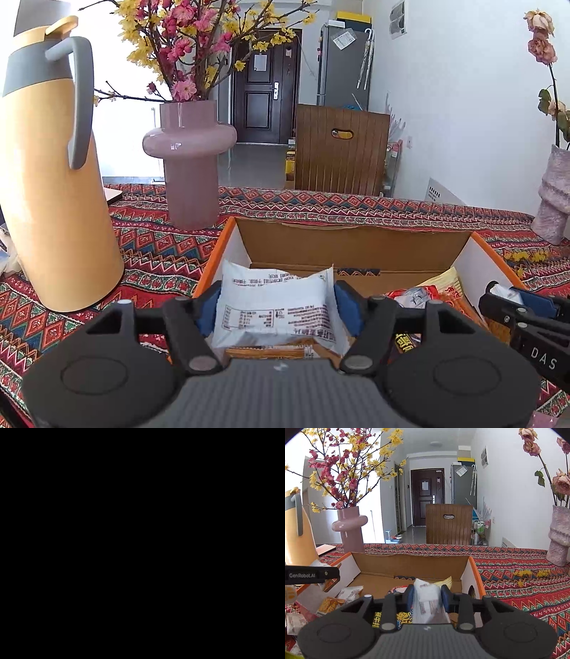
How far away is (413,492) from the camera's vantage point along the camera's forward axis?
14.812ft

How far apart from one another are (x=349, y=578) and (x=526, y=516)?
45.81 inches

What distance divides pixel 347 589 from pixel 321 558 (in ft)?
1.233

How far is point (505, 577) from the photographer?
0.308m

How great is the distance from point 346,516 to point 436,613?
458 mm

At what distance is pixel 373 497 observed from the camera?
2.544 m

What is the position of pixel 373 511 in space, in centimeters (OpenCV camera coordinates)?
(-114.2, -71.4, 263.7)

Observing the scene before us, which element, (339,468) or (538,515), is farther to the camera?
(538,515)

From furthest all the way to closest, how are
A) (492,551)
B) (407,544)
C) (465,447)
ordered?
(465,447) > (407,544) > (492,551)

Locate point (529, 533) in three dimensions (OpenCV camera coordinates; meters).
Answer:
(0.771, -0.094, 0.789)

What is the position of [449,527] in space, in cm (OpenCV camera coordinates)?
(18.2, -13.3, 107.8)

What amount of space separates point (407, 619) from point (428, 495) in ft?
15.447

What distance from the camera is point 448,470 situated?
3896 mm

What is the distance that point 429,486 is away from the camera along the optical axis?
173.88 inches

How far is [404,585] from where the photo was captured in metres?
0.300

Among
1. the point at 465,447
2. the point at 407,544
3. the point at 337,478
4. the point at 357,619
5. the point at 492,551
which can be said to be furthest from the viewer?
the point at 465,447

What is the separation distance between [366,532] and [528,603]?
10.120ft

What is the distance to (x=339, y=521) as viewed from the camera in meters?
0.405

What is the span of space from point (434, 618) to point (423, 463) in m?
4.685

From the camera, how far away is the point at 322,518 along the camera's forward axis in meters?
2.806

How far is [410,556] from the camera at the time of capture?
310 millimetres

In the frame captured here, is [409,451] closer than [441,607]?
No

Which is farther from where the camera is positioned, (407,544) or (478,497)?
(478,497)
